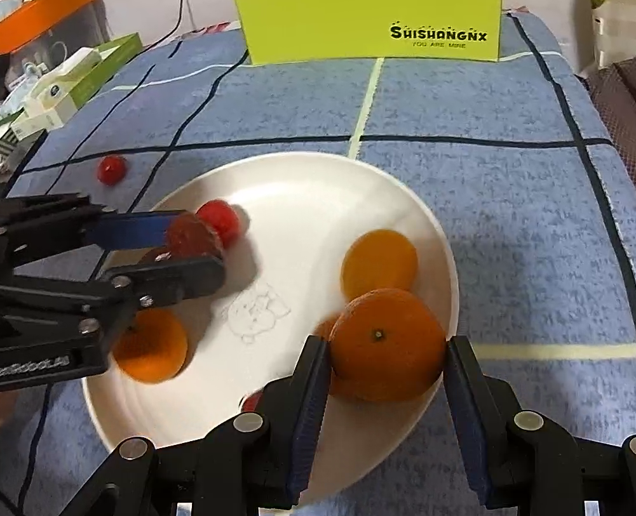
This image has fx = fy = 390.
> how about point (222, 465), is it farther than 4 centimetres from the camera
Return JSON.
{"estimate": true}
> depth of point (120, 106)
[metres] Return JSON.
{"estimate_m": 0.427}
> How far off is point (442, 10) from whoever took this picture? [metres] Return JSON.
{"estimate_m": 0.295}
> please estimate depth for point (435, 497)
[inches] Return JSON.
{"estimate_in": 5.0}
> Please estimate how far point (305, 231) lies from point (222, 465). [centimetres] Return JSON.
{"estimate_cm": 16.1}
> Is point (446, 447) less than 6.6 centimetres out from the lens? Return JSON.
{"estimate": false}
